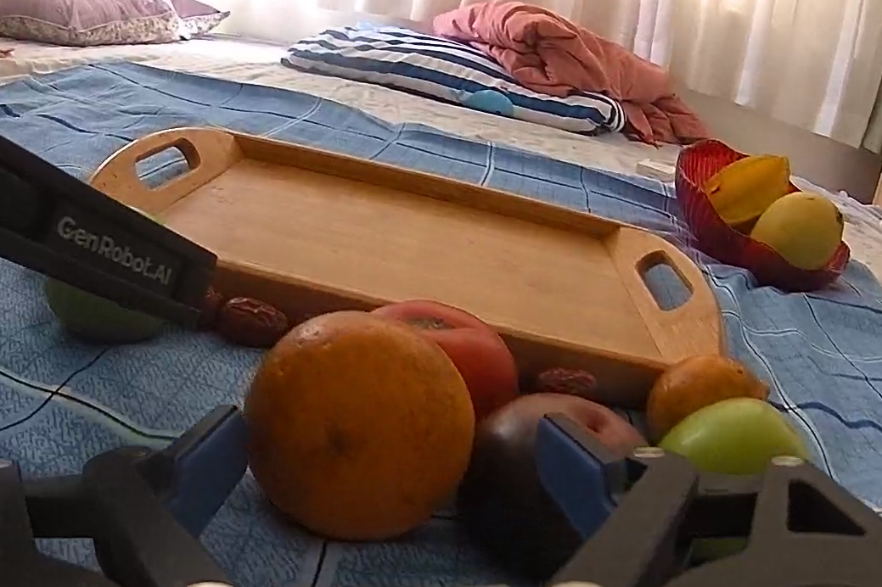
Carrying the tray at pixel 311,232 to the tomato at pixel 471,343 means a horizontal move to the right in the frame.
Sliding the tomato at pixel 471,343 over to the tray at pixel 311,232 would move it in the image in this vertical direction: up.
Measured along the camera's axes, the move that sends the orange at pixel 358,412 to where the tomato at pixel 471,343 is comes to 3.7 centimeters to the right, 0.9 centimeters up and 6.9 centimeters forward.
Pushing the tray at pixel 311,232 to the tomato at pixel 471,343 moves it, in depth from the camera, closer
